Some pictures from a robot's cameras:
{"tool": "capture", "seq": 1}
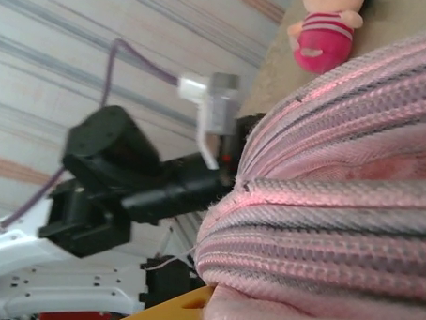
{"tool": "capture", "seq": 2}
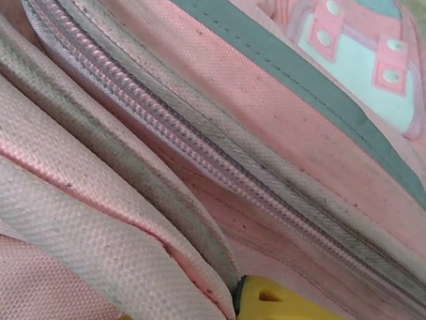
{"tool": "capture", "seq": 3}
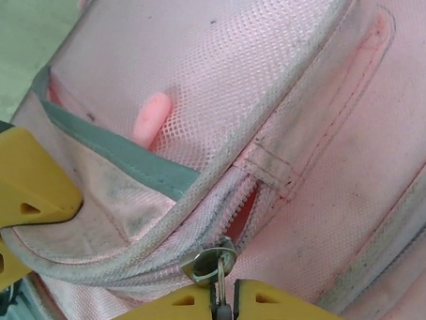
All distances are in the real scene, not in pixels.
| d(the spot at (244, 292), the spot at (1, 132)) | 4 inches |
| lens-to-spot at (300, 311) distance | 3 inches |
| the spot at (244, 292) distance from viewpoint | 3 inches |
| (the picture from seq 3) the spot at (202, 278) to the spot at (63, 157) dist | 4 inches |
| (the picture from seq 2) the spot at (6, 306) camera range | 3 inches |
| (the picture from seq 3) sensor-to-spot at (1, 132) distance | 5 inches |
